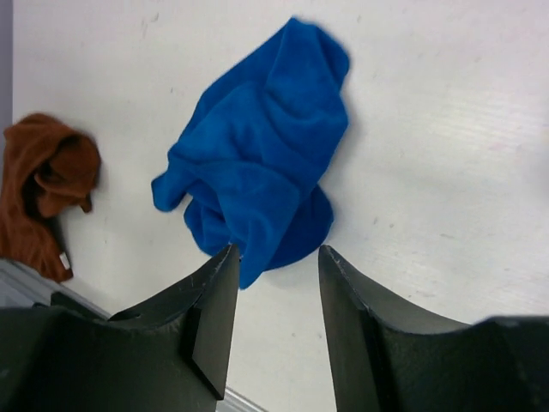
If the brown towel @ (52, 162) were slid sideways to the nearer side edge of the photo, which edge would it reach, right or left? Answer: left
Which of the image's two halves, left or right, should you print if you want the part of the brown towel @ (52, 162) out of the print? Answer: right
